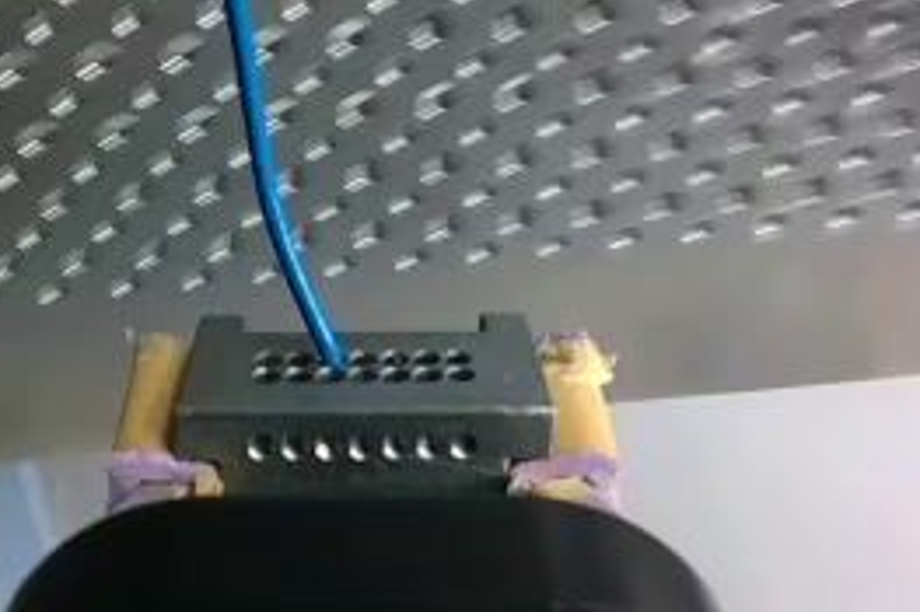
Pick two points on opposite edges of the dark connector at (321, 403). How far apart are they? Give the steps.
Real span ≈ 3.6 cm
Edges: (176, 403), (547, 403)
Apparent span = 547 - 176 = 371 px
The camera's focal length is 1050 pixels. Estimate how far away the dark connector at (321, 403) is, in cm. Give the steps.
Depth = focal length × real span / apparent span = 1050 × 3.6 / 371 = 10.2 cm
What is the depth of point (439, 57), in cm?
25.4
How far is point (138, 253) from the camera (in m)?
0.286
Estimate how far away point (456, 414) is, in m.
0.101
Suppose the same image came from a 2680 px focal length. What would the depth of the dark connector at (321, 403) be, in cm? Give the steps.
Depth = focal length × real span / apparent span = 2680 × 3.6 / 371 = 26.0 cm
